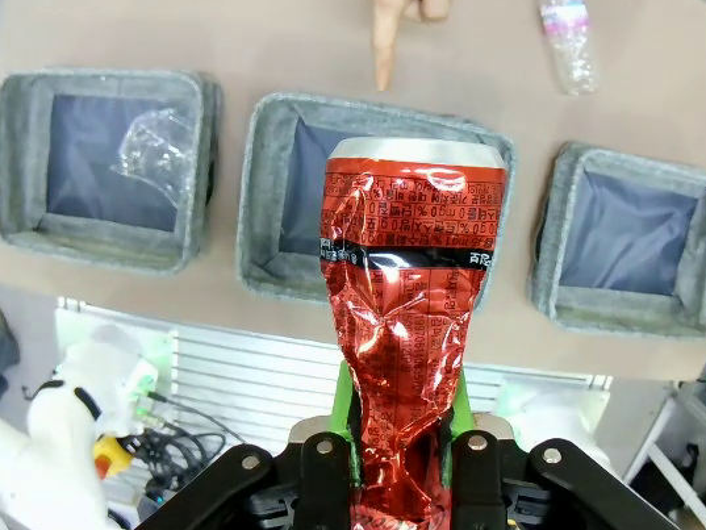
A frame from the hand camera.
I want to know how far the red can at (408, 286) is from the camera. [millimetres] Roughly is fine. 113 mm
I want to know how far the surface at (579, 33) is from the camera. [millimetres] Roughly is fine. 468 mm
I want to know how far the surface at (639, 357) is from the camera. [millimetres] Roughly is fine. 650 mm
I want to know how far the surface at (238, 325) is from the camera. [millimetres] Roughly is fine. 622 mm
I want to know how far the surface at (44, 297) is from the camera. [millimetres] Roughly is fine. 1556 mm
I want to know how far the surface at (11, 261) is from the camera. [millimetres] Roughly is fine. 589 mm
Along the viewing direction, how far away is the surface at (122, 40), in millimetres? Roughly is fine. 505 mm
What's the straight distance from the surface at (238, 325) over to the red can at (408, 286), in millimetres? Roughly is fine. 541 mm
